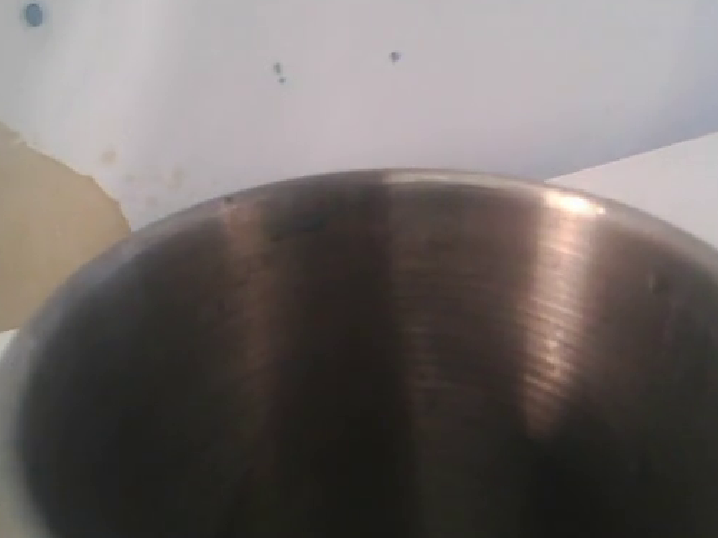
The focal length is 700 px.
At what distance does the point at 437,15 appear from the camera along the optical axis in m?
0.44

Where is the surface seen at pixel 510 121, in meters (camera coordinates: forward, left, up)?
(0.500, -0.109, 0.107)

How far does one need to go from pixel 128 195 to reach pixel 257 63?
10.6 centimetres

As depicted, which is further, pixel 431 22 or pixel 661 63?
pixel 661 63

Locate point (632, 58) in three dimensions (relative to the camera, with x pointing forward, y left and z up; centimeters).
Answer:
(50.1, -19.9, 15.4)

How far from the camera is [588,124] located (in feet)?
1.71

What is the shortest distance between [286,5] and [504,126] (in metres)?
0.18

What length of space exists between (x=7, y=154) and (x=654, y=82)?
43.5 cm

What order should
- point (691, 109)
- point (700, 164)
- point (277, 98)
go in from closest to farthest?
point (277, 98) → point (700, 164) → point (691, 109)

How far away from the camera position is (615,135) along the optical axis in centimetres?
53.1

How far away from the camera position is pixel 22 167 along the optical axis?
1.244 ft

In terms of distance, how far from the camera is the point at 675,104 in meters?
0.54

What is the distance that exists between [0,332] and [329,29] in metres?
0.26

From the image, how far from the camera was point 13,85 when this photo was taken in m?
0.36

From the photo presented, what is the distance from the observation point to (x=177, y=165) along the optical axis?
41.3cm

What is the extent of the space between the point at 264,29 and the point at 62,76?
110 mm

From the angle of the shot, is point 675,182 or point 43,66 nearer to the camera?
point 43,66

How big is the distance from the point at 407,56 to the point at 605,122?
0.18 metres

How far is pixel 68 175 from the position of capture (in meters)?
0.39

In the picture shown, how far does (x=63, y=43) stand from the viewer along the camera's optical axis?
1.185 ft

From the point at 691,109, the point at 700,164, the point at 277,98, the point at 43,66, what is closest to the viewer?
the point at 43,66

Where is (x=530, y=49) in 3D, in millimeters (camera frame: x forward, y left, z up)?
(477, -119, 152)

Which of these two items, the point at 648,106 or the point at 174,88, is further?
the point at 648,106
